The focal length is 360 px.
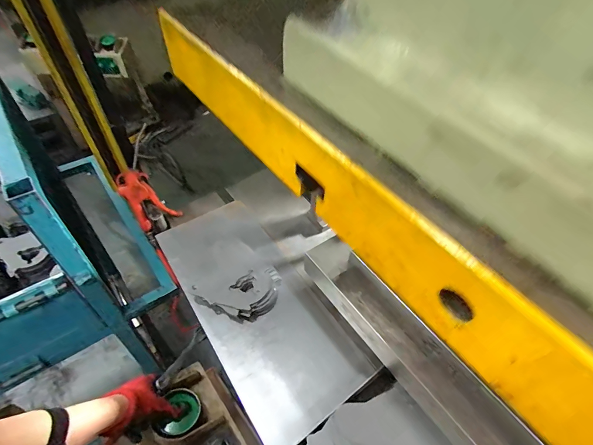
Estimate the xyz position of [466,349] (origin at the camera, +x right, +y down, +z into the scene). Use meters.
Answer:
(0.110, 0.083, 0.232)

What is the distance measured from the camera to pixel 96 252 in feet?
5.127

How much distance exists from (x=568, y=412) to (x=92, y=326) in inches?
34.13

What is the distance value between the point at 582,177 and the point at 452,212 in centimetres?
6.8

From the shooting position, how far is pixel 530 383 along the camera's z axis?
0.198 metres

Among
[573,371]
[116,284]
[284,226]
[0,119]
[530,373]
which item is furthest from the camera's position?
[116,284]

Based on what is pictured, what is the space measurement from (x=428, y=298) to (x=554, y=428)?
93 mm

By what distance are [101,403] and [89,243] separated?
1.227m

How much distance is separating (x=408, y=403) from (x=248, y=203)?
1.724ft

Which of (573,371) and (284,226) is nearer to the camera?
(573,371)

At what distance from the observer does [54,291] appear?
67.2 centimetres

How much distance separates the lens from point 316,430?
0.474 m

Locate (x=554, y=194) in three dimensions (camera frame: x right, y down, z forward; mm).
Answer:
(125, -14, 174)

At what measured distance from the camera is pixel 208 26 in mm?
445

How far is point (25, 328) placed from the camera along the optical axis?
2.284ft

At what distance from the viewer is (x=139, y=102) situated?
7.732 feet

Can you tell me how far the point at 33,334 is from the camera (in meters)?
0.716

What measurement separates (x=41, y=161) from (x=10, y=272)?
557 millimetres

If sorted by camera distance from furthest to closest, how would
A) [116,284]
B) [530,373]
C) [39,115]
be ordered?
[39,115] > [116,284] > [530,373]

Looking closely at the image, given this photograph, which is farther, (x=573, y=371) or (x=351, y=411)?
(x=351, y=411)

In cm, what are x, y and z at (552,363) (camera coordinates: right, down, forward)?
(13.1, 7.2, 18.3)

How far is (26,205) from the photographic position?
541 millimetres

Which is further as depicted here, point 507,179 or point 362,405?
point 362,405
